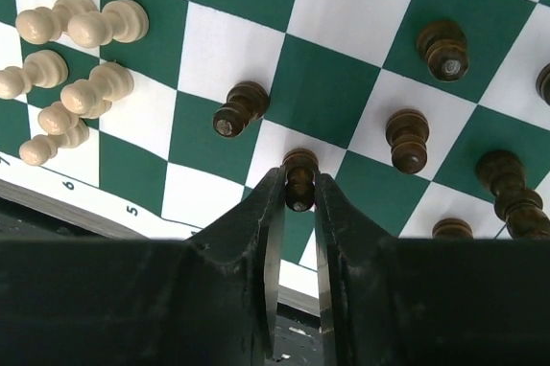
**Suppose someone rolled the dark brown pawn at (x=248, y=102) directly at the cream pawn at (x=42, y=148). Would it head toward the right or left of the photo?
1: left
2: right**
1

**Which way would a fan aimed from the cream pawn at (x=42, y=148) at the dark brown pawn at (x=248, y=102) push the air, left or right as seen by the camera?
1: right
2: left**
1

